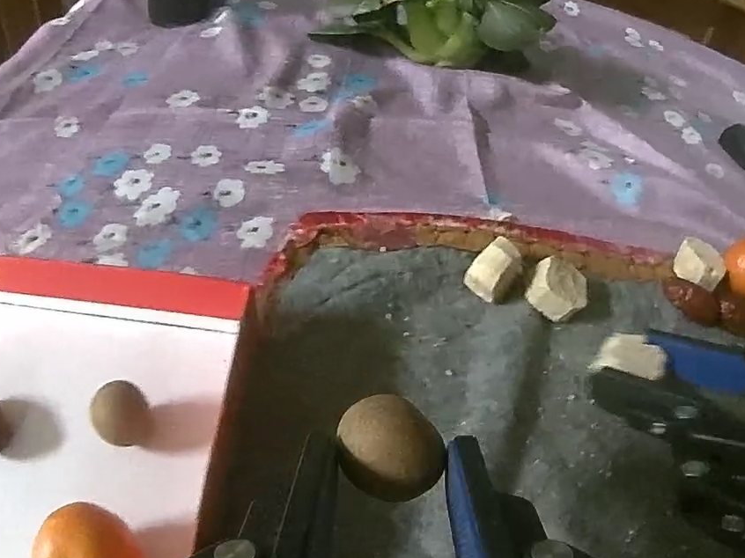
Assess: is the round brown fruit at (387, 443) too wide for a finger spread of 50mm? Return JSON. Answer: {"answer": false}
The orange at (79, 539) stays put; if you carried the round brown fruit at (387, 443) there, would you move it right or left across the image? Return JSON. Answer: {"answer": "left"}
In the image, is the orange at (79, 539) down or up with respect to the round brown fruit at (387, 443)? Return JSON. Answer: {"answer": "down"}
